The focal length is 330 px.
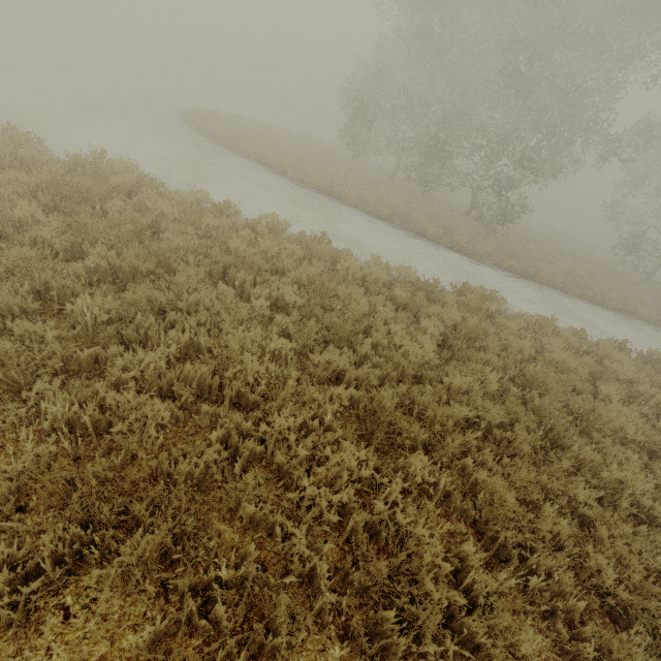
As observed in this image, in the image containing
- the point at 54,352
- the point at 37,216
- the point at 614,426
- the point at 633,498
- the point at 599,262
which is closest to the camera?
the point at 54,352

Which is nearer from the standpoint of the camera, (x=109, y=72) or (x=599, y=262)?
(x=599, y=262)

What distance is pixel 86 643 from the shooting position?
214cm

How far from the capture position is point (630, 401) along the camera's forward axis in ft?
23.4

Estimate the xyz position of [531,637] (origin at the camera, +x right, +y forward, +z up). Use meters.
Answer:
(1.67, 2.74, -2.55)

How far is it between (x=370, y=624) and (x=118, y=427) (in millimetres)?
2679

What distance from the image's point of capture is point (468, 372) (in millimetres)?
5598

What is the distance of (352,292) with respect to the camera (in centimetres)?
664

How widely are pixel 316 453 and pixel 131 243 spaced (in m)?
4.75

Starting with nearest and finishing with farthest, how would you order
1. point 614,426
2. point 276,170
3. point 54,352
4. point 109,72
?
point 54,352, point 614,426, point 276,170, point 109,72

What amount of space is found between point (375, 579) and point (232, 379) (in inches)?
100

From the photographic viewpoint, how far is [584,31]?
51.2 ft

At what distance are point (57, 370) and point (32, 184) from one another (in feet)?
15.6

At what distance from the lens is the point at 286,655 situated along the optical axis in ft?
7.89

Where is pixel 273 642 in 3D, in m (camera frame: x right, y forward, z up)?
(-0.39, 2.24, -2.12)

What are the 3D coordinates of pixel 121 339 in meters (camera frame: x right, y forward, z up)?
(-2.63, 4.16, -0.11)

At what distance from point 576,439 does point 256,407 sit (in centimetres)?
523

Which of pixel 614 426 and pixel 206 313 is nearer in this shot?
pixel 206 313

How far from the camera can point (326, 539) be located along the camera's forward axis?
313cm

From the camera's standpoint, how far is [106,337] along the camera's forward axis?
400 cm

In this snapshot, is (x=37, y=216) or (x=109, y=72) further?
(x=109, y=72)

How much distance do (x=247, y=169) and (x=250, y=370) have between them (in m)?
14.2

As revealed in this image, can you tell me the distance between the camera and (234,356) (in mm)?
4129
